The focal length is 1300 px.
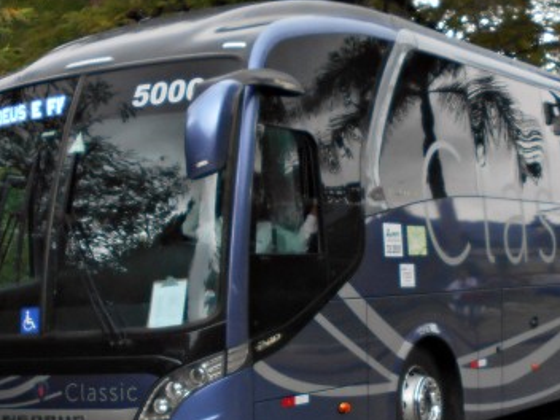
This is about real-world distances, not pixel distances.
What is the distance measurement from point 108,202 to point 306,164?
139 cm

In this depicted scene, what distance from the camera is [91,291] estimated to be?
8273mm

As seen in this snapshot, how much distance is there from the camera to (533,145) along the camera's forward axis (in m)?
12.8

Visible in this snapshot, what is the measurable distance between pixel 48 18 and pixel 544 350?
29.1 feet

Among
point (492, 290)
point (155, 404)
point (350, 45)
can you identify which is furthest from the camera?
point (492, 290)

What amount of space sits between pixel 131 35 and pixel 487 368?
4.36 m

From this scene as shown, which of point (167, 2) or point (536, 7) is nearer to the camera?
point (167, 2)

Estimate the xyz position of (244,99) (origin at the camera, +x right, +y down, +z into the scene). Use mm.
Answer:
(-230, -710, 8358)

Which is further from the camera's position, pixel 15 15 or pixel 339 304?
pixel 15 15

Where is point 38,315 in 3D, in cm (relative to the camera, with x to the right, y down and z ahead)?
(-156, 68, 844)

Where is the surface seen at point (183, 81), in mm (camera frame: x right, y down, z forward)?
(-636, -847, 8610)

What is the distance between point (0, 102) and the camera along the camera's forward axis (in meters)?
9.47

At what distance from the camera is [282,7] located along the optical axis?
31.3ft

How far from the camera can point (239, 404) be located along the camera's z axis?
8.10 meters

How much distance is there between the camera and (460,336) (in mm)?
10898

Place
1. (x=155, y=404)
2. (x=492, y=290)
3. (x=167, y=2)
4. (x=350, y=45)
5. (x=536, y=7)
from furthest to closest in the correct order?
(x=536, y=7) → (x=167, y=2) → (x=492, y=290) → (x=350, y=45) → (x=155, y=404)

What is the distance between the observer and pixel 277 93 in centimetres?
855

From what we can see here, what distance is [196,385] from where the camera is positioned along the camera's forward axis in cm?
798

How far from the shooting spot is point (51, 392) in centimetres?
838

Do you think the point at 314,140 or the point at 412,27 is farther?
the point at 412,27

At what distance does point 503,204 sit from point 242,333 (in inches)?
177

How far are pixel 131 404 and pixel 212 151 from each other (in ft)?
6.15

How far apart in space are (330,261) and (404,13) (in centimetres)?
1171
